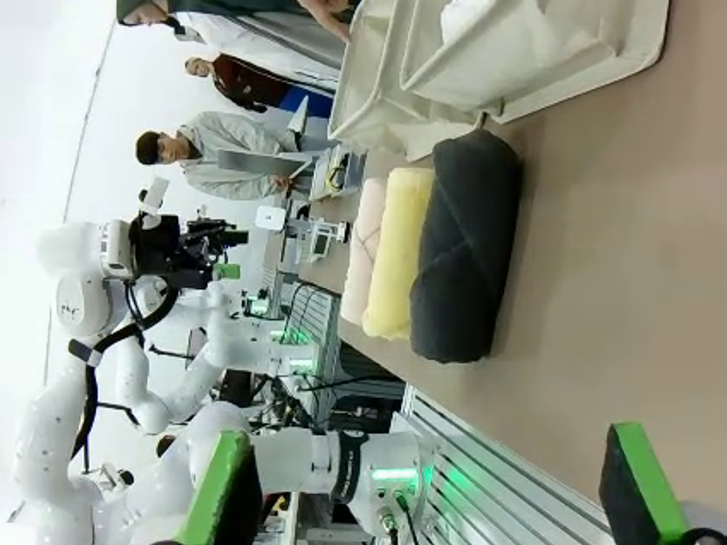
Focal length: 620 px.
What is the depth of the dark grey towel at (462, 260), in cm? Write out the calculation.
Physical size ~ 21.9 cm
Edge pixels: (446, 362), (484, 131)
Size in pixels = sqrt((484 - 446)**2 + (362 - 131)**2) = 234 px
Depth = focal length * physical size / size in pixels = 620 * 21.9 / 234 = 58.0 cm
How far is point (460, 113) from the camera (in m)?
0.708
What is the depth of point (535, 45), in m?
0.438
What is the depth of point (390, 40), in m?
0.662
